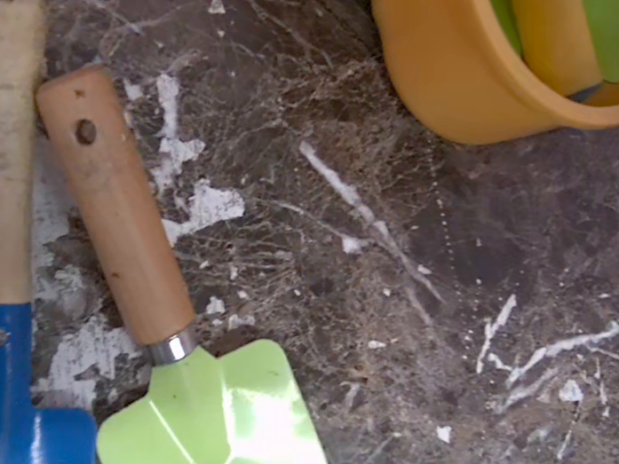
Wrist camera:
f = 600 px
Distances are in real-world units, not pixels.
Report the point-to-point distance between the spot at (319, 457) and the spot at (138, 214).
Roughly 10.5 centimetres
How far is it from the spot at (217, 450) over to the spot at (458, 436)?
Roughly 10.9 centimetres
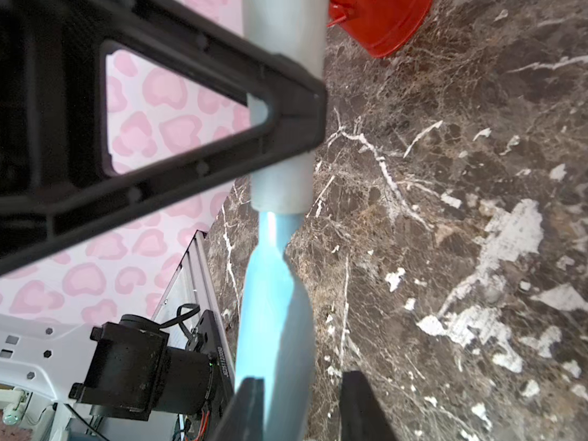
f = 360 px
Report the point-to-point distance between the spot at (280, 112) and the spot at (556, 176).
Roughly 20.1 centimetres
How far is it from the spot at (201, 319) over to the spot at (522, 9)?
Roughly 48.9 centimetres
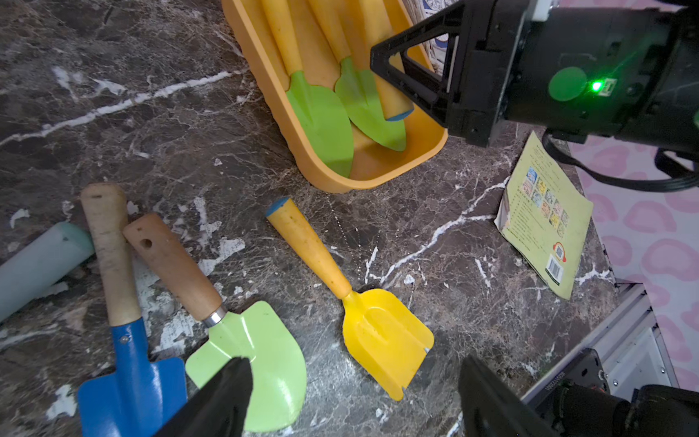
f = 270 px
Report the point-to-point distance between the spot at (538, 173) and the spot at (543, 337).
Roughly 22.9 centimetres
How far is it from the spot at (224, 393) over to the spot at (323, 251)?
Roughly 17.3 centimetres
